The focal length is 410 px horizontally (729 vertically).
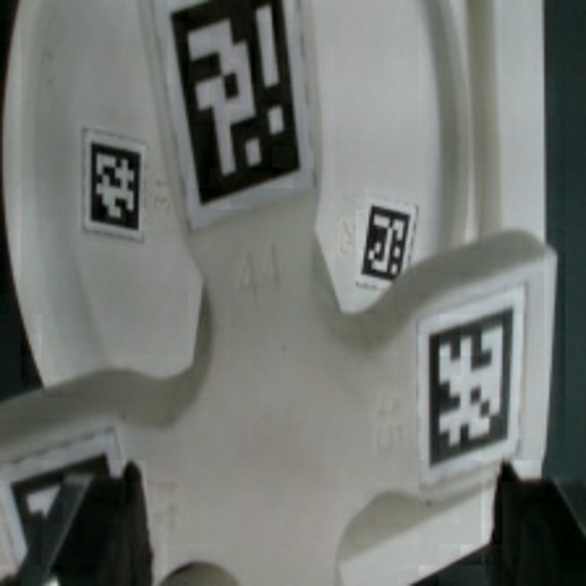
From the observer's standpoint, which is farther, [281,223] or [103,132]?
[103,132]

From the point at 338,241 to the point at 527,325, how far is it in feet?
0.370

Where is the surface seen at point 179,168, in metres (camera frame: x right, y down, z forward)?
(-0.022, -0.013, 0.078)

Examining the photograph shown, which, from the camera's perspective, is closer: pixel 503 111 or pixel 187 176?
pixel 187 176

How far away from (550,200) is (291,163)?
0.188m

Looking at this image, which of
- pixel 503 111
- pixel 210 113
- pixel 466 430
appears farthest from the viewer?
pixel 503 111

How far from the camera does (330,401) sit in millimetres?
93

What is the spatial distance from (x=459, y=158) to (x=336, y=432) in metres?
0.131

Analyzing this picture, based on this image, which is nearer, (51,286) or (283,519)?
(283,519)

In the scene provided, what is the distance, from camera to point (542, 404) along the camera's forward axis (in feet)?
0.327

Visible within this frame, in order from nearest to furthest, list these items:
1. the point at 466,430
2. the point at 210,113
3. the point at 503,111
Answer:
the point at 210,113 → the point at 466,430 → the point at 503,111

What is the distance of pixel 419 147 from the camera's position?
19.7cm

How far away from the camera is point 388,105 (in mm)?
191

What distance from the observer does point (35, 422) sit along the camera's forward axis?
0.285ft

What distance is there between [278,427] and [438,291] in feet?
0.130

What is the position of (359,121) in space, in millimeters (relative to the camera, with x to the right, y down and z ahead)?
(29, -43, 191)

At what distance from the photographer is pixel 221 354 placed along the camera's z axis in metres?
0.087

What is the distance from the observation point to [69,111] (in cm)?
17.3

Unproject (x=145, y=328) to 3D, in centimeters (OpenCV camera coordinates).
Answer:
(-7.3, 1.1, 19.8)

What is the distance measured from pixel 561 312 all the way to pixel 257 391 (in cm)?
20.9

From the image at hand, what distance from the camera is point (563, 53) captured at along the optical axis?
7.85 inches

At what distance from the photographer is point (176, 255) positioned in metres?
0.193

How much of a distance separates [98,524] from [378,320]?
0.060 metres
